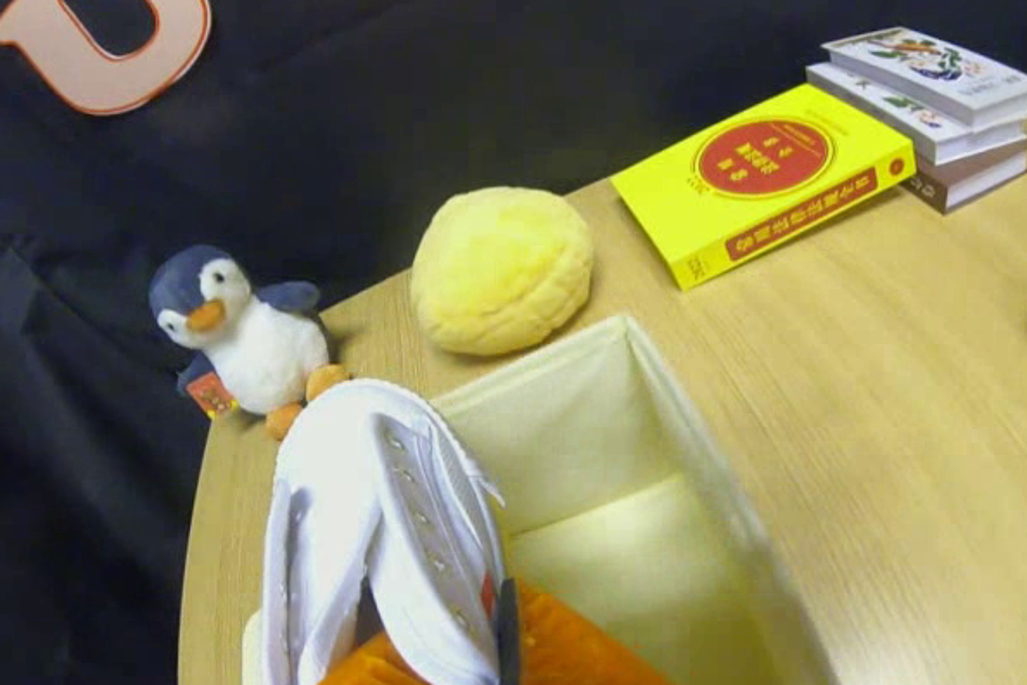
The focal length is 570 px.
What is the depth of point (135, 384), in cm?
87.4
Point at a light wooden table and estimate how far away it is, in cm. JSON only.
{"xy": [955, 521], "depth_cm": 23.1}
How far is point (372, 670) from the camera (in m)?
0.094
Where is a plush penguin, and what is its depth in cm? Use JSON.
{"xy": [241, 332], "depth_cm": 52.3}
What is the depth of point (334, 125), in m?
0.641
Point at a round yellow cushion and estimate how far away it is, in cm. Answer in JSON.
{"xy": [502, 270], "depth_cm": 43.5}
